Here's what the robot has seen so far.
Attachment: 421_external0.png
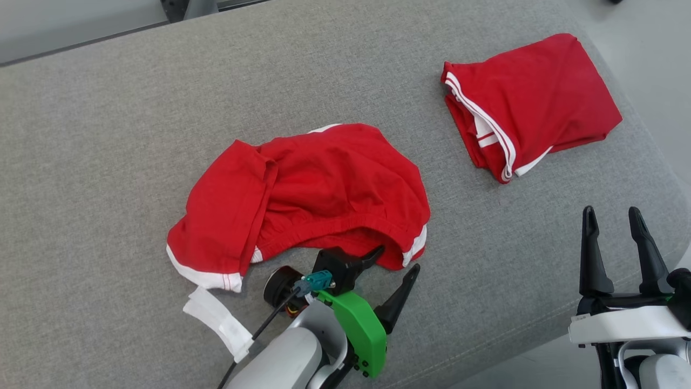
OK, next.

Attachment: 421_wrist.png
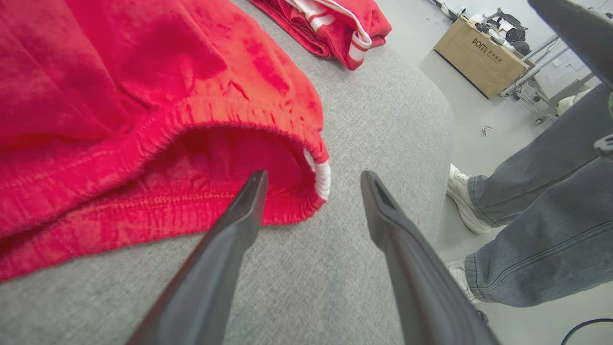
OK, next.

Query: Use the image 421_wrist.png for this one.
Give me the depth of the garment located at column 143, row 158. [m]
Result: 0.083 m
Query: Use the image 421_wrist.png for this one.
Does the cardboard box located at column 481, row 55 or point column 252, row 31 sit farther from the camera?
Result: The cardboard box located at column 481, row 55
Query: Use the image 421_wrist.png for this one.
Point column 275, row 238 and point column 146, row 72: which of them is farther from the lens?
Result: Point column 275, row 238
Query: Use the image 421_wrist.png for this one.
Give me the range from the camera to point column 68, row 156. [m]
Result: 0.077 m
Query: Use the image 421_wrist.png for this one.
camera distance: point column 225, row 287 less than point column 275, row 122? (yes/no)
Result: Yes
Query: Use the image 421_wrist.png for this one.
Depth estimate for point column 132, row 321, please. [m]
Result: 0.076 m
